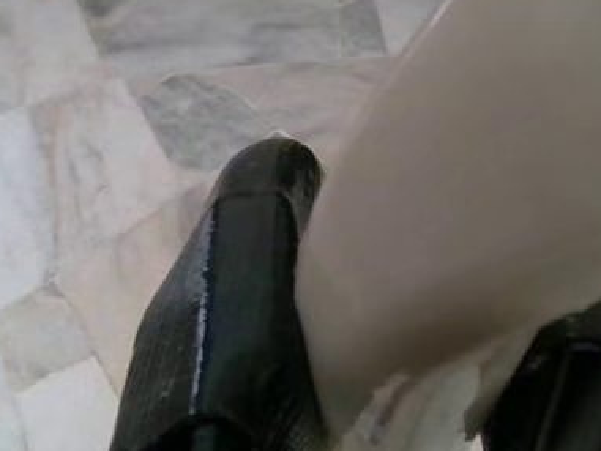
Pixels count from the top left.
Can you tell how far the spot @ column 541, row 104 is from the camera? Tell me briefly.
73 mm, roughly.
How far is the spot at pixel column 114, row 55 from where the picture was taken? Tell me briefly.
I'd say 1096 mm.
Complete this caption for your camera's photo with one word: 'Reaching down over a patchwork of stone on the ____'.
floor
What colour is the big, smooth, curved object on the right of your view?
Beige or cream
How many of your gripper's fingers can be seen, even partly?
Two of my gripper's fingers can be seen.
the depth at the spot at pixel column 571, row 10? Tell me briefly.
The depth is 69 mm.
